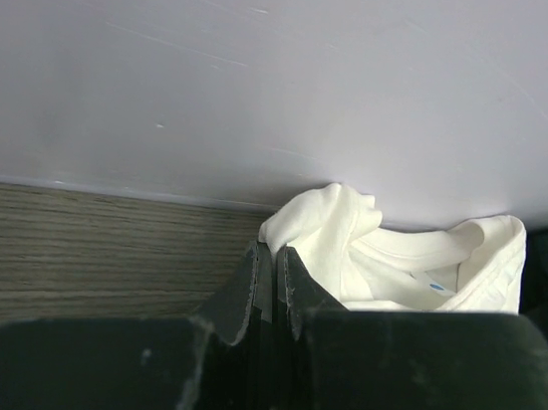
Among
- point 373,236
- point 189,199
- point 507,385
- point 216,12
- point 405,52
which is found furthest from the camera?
point 373,236

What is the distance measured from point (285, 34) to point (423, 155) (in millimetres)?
104

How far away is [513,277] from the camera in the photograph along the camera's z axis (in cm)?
25.8

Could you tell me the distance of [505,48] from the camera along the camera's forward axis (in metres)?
0.122

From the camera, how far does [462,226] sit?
0.909ft

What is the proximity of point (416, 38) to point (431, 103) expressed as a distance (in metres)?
0.038

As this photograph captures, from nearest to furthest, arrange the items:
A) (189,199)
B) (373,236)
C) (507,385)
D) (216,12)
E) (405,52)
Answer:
(507,385)
(216,12)
(405,52)
(189,199)
(373,236)

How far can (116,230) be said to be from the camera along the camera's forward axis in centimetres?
16.0

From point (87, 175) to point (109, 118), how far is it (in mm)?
38

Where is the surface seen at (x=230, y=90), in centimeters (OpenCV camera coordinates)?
(-1.3, -3.6, 12.2)

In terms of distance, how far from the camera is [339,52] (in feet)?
0.375

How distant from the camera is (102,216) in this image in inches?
6.28

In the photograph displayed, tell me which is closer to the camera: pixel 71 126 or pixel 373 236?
pixel 71 126

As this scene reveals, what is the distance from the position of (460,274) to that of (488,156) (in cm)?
9.4

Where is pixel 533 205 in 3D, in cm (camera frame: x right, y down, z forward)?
(18.6, 0.0, 27.4)

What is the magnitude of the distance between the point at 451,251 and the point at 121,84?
0.234 metres

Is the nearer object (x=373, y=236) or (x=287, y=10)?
(x=287, y=10)

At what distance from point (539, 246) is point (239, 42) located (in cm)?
30.4

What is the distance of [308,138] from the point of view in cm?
15.3

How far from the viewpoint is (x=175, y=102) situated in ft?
0.402

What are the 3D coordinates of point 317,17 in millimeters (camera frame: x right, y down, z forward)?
(11, -49, 102)

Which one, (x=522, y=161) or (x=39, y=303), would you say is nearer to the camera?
(x=39, y=303)

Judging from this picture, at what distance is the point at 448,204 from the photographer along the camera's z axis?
24.4cm
